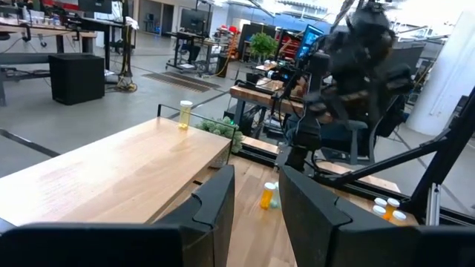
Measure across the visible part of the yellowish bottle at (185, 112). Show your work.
Actual size: about 6.7 cm
Endpoints: (184, 129), (186, 101)
Size in the image = sqrt((186 - 184)^2 + (129 - 101)^2) = 28 px
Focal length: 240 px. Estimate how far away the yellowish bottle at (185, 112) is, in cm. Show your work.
Distance from the camera = focal length * actual size / size in the image = 240 * 6.7 / 28 = 57.4 cm
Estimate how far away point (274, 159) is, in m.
0.805
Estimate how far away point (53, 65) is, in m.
2.746
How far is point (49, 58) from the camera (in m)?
2.729
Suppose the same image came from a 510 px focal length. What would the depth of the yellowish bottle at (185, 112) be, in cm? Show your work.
Distance from the camera = focal length * actual size / size in the image = 510 * 6.7 / 28 = 122.0 cm
